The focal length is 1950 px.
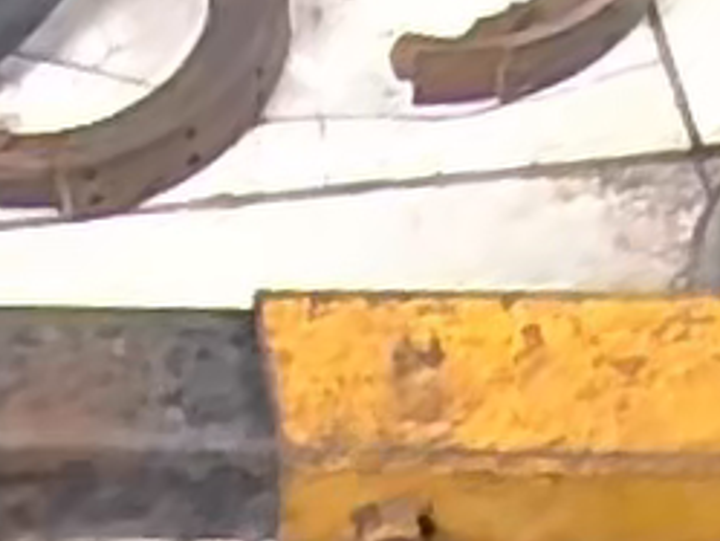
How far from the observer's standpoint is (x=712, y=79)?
95.5cm

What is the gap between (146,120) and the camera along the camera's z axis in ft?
2.899

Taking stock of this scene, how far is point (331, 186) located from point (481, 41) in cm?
9.8

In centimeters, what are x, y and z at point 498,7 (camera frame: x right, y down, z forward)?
(6.8, -13.0, 97.7)

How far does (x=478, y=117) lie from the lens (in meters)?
0.934

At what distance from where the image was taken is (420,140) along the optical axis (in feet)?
3.060

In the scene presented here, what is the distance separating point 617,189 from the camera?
35.84 inches

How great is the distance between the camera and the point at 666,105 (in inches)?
37.07

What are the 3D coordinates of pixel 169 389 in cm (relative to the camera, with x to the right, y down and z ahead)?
(-6.3, 3.9, 64.5)

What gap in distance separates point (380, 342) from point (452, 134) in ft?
0.940

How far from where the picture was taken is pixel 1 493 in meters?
0.660

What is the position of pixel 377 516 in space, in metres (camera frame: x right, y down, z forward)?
(0.006, 0.081, 0.649)

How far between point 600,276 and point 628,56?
13.9 centimetres

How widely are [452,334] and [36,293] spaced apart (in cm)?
26.3

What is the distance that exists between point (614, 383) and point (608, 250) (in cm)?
23.9

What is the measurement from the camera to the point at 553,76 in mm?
933

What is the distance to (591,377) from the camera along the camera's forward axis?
0.651 m
